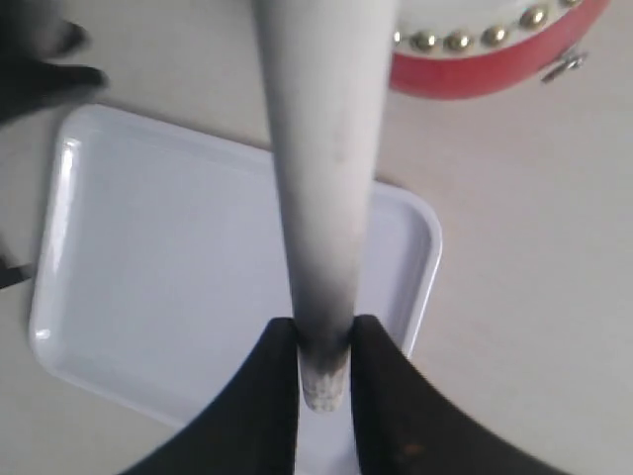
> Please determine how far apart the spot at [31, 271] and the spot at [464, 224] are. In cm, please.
31.1 centimeters.
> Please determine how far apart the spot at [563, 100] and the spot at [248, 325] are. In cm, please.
22.9 centimeters.
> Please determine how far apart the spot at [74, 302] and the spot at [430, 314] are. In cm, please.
25.3 centimeters.
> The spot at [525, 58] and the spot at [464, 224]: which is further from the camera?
The spot at [464, 224].
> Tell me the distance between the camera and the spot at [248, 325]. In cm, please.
32.4 centimeters.
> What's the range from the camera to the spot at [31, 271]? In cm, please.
36.6 centimeters.
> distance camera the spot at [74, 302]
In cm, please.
35.8 centimeters.
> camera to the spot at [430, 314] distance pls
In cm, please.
29.3 centimeters.
